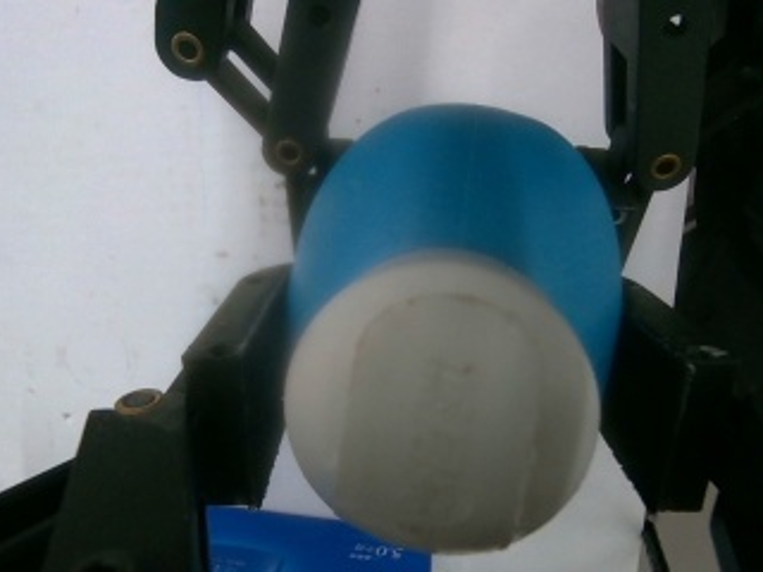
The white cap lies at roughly 61 millimeters from the camera.
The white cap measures 38 millimeters across.
